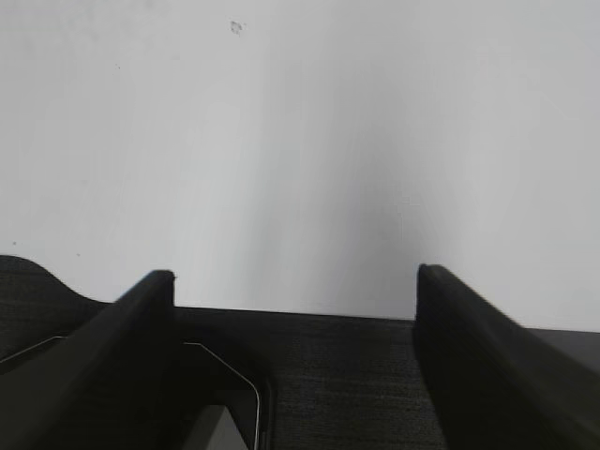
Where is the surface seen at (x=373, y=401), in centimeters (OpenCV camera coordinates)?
(14.4, 39.2, 93.5)

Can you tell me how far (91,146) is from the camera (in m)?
0.289

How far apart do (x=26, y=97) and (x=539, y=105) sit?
32.7 centimetres

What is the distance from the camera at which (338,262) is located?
280 millimetres

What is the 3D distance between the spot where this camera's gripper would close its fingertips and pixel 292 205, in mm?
166

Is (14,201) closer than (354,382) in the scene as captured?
Yes

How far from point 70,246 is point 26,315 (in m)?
0.840

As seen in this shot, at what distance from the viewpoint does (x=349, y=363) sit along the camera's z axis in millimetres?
942

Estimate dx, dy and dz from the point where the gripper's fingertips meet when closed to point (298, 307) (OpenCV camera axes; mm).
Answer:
(-1, 34, 155)

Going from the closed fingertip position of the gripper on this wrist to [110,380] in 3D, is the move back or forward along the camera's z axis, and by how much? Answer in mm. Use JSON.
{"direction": "back", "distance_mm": 40}

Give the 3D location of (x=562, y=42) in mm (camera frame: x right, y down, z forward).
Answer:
(170, -108, 303)

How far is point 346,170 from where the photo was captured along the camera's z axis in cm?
28.9

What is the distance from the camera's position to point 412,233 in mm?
284

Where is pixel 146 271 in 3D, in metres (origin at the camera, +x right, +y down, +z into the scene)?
(-0.093, 0.038, 0.278)

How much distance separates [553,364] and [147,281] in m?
0.084

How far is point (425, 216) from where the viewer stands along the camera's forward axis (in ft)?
0.936

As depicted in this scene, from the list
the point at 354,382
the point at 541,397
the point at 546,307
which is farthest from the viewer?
the point at 354,382

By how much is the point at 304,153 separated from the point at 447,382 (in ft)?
0.675

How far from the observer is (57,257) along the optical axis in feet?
0.913

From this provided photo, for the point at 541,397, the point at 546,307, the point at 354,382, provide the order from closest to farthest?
the point at 541,397 < the point at 546,307 < the point at 354,382

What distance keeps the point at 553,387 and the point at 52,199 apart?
0.947 ft

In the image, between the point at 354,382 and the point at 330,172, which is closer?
the point at 330,172

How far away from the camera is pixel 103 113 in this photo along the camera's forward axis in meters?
0.293

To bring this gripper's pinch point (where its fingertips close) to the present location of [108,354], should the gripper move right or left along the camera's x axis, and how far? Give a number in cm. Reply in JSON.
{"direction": "left", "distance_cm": 3.3}

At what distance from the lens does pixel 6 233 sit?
28.0 centimetres

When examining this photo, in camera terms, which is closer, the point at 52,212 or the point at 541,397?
the point at 541,397

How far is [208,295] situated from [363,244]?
0.099 meters
